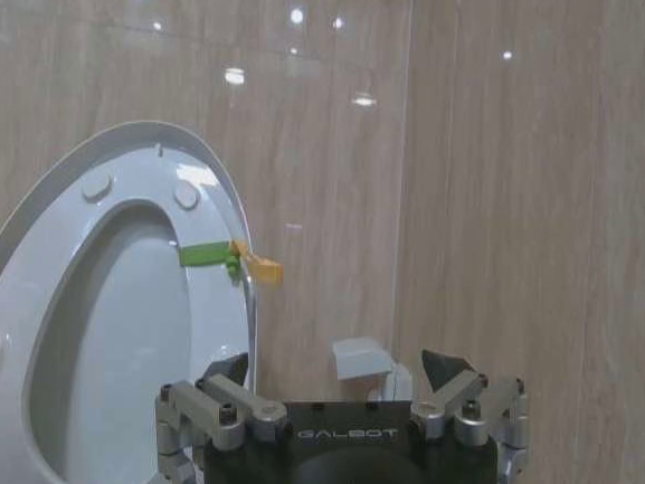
> Which has the larger depth value, the point at x=27, y=53 or the raised lid at x=29, y=242?
point at x=27, y=53
> Compute the depth of the point at x=280, y=310 in camera coordinates. I need it in cm. A rough figure will do.
79
> Is the point at x=376, y=174 farther from the camera than the point at x=622, y=164? (Y/N)
Y
> Please report the distance between the lens and the point at x=84, y=234. I need it in cm. A rough figure will do.
52
> At what distance from the camera does the point at x=399, y=284 appear (cm)? A rough figure will do.
81
> Tell me the distance from the viewpoint to the point at x=103, y=34. I need it in cm. A rough figure will do.
81
> The point at x=84, y=234 from the raised lid at x=29, y=242, distance (cm)? A rough figure will do.
8
